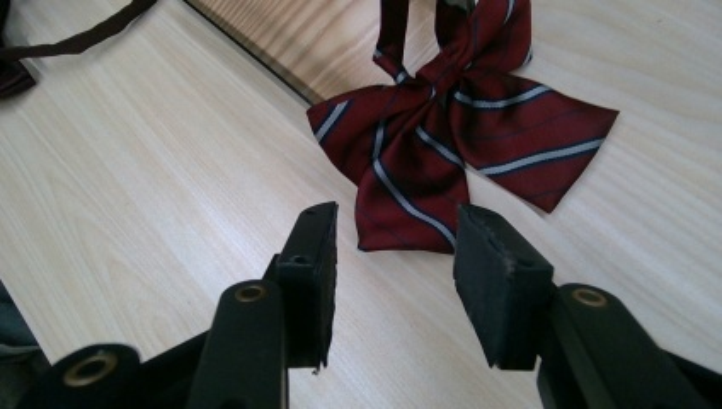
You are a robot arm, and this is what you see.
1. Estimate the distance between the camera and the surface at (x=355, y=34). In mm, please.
221
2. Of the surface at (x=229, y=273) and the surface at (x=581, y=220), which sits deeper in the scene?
surface at (x=229, y=273)
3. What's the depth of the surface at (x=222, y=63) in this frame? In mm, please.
250
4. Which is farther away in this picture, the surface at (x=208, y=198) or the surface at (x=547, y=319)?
surface at (x=208, y=198)
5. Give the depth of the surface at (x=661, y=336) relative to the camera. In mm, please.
169
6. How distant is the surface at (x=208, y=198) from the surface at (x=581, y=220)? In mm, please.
213
